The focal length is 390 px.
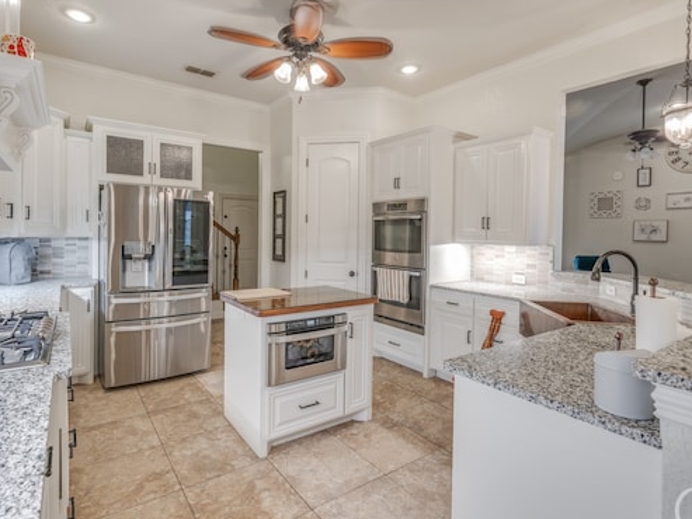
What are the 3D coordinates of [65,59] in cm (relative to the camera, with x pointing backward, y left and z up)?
(-334, 256, 182)

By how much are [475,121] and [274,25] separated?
2144 millimetres

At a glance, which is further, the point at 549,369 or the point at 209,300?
the point at 209,300

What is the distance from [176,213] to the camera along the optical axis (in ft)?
10.9

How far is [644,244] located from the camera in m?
2.83

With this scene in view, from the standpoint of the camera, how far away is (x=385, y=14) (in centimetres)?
280

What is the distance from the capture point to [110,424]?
2625 mm

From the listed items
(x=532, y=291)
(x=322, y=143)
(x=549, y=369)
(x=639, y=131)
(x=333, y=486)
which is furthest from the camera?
(x=322, y=143)

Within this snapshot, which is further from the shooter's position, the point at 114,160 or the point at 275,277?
the point at 275,277

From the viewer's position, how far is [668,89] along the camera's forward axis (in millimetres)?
2783

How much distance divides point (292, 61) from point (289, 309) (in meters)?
1.62

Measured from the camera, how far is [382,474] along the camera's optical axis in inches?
87.4

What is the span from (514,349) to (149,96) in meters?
4.09

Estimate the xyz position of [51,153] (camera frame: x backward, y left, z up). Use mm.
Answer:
(-3033, 2425, 873)

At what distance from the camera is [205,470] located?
218 cm

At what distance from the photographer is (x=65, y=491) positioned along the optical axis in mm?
1560

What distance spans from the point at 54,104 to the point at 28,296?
198 centimetres

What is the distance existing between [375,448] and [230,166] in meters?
4.84

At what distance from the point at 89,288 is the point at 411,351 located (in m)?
2.91

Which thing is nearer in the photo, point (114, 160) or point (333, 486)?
point (333, 486)

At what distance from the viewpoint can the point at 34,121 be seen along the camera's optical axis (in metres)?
1.48

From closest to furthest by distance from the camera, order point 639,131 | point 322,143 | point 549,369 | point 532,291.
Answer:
point 549,369 → point 639,131 → point 532,291 → point 322,143

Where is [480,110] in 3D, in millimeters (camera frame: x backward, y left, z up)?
(-3899, -1322, 1487)
